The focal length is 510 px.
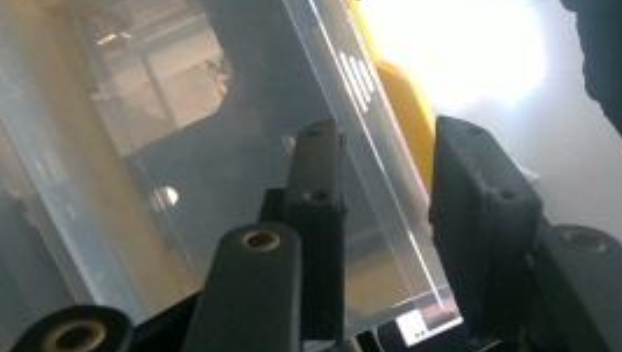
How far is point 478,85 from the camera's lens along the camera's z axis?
201.0 cm

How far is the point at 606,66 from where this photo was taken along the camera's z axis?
1466mm

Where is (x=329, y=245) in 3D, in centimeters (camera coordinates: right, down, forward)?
(0.3, 1.1, 7.9)

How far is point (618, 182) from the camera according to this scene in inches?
81.34

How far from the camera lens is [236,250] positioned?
7.1 cm

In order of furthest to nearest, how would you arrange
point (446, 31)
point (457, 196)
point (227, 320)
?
point (446, 31)
point (457, 196)
point (227, 320)

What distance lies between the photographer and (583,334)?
0.186 feet

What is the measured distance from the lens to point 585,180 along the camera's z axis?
2.082 m

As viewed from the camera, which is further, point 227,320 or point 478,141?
point 478,141

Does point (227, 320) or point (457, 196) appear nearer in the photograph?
point (227, 320)

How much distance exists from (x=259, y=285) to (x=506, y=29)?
2100 mm

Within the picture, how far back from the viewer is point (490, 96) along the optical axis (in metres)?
2.018

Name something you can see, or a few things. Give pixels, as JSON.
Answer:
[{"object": "drawer", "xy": [140, 92]}]

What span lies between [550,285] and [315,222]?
0.111 feet

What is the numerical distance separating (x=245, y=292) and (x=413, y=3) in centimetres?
205.4

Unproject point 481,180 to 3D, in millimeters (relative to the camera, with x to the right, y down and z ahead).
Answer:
(26, 1, 76)

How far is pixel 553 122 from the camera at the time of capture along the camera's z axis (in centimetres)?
201.5
